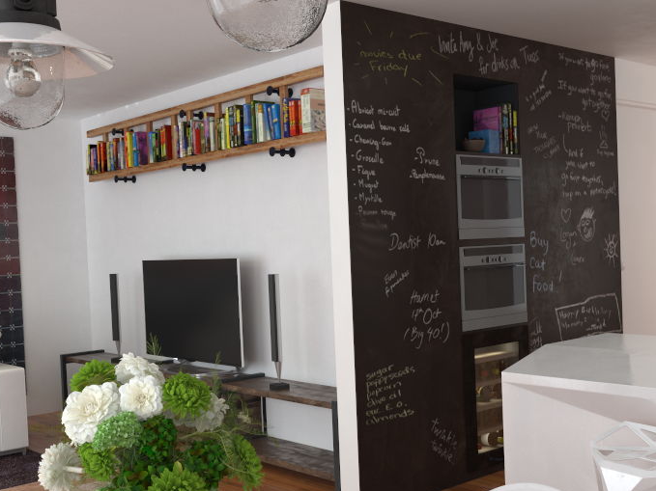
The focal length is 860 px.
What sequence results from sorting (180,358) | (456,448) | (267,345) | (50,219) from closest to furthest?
1. (456,448)
2. (267,345)
3. (180,358)
4. (50,219)

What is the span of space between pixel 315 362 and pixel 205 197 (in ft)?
5.15

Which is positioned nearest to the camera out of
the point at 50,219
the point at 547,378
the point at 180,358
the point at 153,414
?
the point at 153,414

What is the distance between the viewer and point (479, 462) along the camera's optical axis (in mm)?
4714

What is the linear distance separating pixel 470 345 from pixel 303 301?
3.69 ft

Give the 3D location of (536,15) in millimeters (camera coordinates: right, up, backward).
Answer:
(1109, 1221, -4583)

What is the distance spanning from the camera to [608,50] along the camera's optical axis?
5527 mm

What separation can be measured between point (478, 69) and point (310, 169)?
114 centimetres

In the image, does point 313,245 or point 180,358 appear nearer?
point 313,245

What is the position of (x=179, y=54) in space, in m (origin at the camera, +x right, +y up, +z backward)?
(-0.89, 1.14, -5.15)

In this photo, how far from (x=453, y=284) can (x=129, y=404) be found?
343cm

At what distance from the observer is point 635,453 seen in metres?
2.46

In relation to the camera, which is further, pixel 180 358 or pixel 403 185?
pixel 180 358

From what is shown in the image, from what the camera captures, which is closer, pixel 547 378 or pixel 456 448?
pixel 547 378

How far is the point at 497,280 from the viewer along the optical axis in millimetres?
4863

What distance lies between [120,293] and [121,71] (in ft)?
7.12

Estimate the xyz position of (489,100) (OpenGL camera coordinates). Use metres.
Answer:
(0.98, 0.88, -5.20)

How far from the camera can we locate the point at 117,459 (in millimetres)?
1385

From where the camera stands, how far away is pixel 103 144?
6.80 meters

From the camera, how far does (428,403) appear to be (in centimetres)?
447

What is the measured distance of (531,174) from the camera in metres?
5.11

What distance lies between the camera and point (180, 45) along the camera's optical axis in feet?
16.2

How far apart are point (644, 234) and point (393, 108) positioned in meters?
2.72
